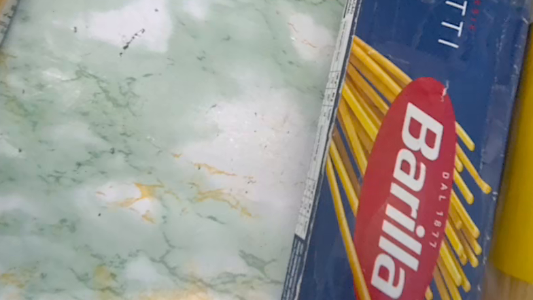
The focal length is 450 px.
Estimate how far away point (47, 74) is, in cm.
20.2
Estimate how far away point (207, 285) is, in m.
0.195
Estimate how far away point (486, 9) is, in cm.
17.5
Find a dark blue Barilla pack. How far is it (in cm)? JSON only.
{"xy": [396, 215], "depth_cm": 15.7}
